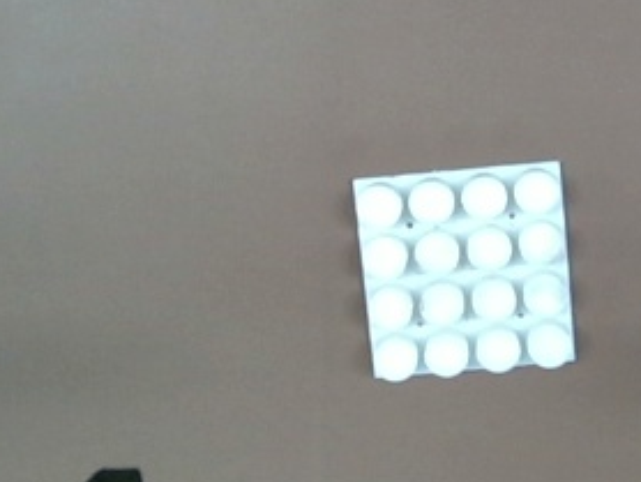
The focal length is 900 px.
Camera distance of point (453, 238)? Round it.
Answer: Estimated at 54 cm.
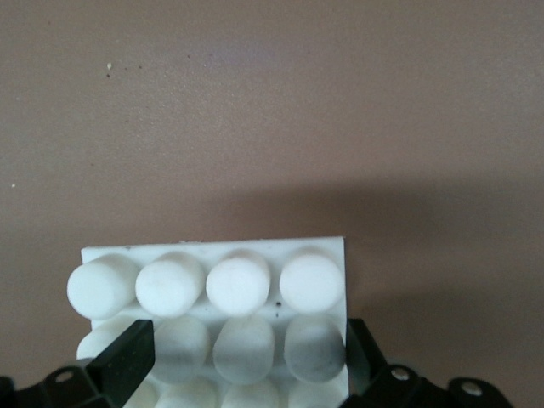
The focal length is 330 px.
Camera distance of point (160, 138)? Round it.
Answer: Estimated at 16 cm.
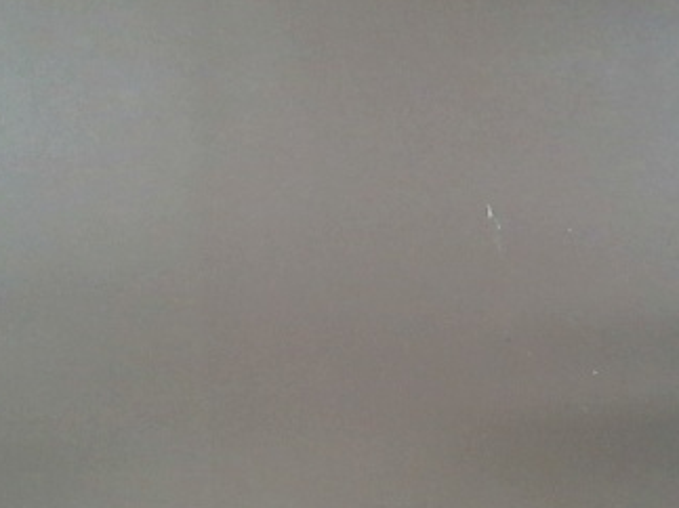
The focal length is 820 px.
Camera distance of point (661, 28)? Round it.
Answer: Estimated at 56 cm.
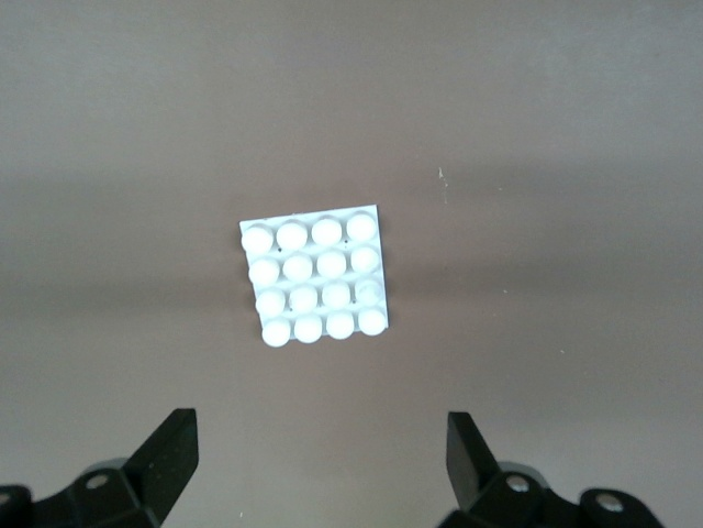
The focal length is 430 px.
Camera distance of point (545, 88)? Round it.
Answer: Estimated at 36 cm.
